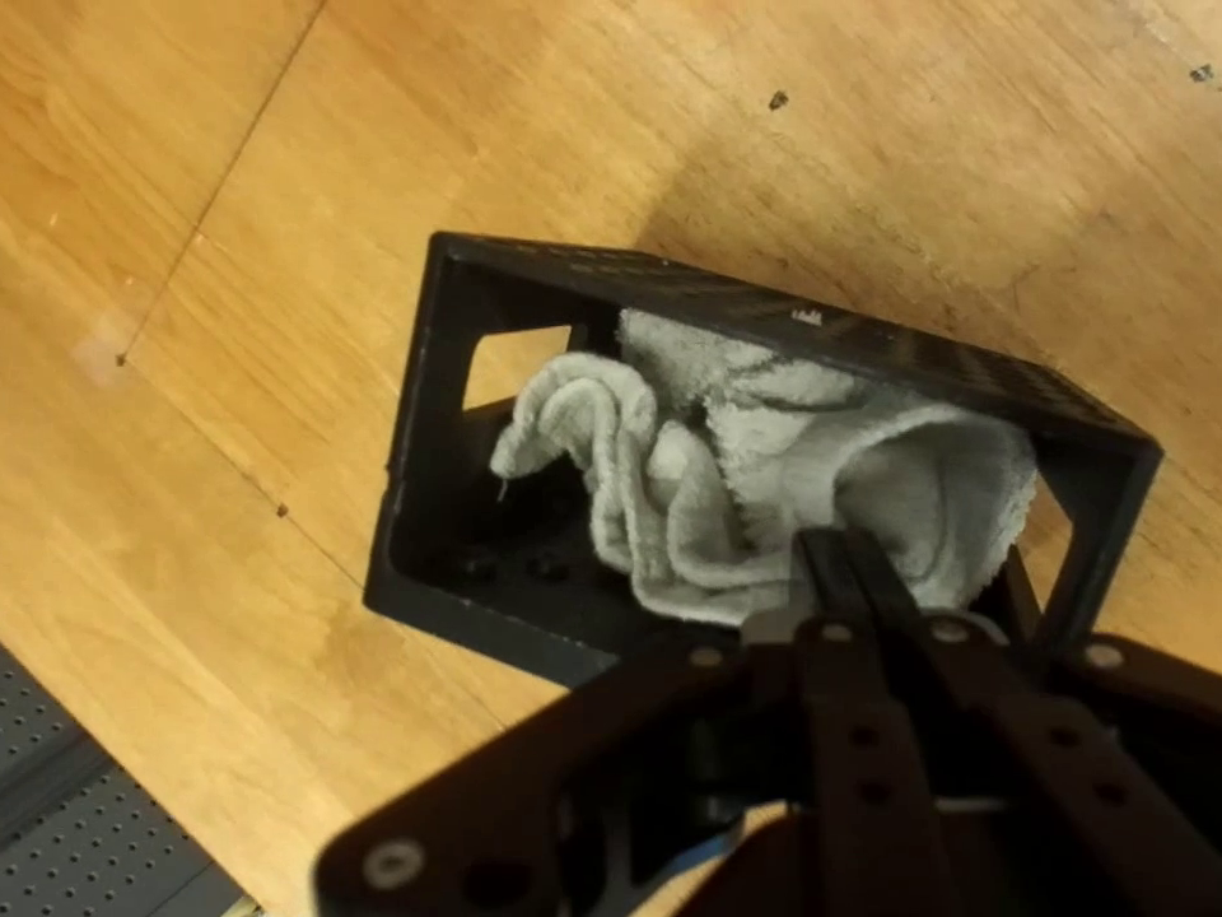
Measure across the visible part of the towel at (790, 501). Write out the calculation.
Actual size ≈ 11.3 cm
Opposite edges: (510, 422), (1001, 561)
Apparent size = √((1001 − 510)² + (561 − 422)²) = 510 px
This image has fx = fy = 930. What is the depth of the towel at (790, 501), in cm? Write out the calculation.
Depth = focal length × actual size ÷ apparent size = 930 × 11.3 ÷ 510 = 20.6 cm
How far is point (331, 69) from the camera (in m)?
0.314
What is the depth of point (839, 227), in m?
0.282
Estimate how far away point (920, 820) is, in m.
0.084
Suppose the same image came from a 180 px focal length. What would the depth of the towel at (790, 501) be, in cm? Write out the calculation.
Depth = focal length × actual size ÷ apparent size = 180 × 11.3 ÷ 510 = 4.0 cm
